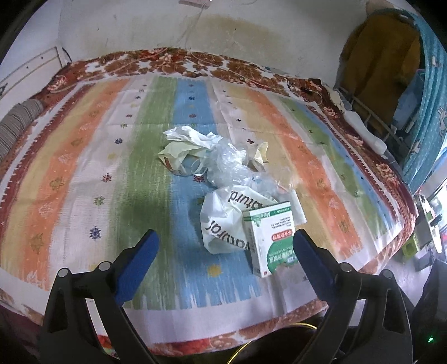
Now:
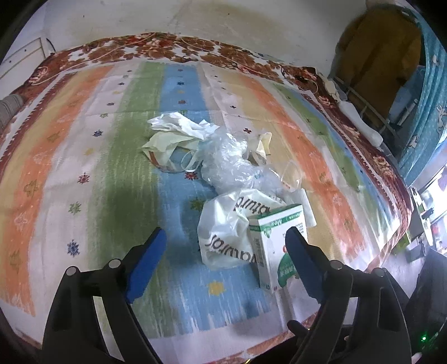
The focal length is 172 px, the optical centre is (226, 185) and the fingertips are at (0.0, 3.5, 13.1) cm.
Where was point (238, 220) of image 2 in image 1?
[233, 210]
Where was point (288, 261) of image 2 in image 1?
[277, 250]
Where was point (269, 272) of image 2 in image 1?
[259, 257]
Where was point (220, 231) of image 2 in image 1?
[217, 217]
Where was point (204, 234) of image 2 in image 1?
[204, 218]
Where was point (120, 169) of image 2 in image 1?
[140, 171]
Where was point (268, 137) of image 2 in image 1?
[265, 146]
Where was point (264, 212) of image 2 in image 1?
[257, 207]
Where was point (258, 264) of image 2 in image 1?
[251, 251]
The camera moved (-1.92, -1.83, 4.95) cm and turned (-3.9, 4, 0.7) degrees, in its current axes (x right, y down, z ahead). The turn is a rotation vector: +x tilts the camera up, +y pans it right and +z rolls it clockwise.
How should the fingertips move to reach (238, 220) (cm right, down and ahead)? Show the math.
Same point in image 1: (233, 210)
Lens distortion: small
Without the rotation = (233, 210) rotated by (3.9, -4, -0.7) degrees = (221, 198)
Shift in y = 198 - 220 = -22 px
Pixels from centre = 198 - 185 = 13 px
Depth = (focal length × move down - pixels from centre × move ahead) / shift = (172 × (-1.83) - 13 × 4.95) / (-22) = (-314.76 - 64.35) / (-22) = -379.11 / (-22) = 17.2 cm
Right of the camera = (x - centre x) × depth / focal length = (238 - 226) × 17.2 / 172 = 1.2 cm
Down from the camera = (y - centre y) × depth / focal length = (220 - 185) × 17.2 / 172 = 3.5 cm
Offset = (right, down, depth) - fingertips = (1.2, 3.5, 17.2) - (0.0, 3.5, 13.1) = (1.2, 0.0, 4.1) cm
Between the fingers? no
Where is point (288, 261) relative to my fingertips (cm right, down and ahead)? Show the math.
Same point in image 1: (277, 250)
Lens distortion: too large to triangulate
Depth ≈ 18.5 cm
Right of the camera ≈ 7.6 cm
Down from the camera ≈ 9.3 cm
Offset = (right, down, depth) - fingertips = (7.6, 9.3, 18.5) - (0.0, 3.5, 13.1) = (7.6, 5.8, 5.4) cm
Between the fingers? no
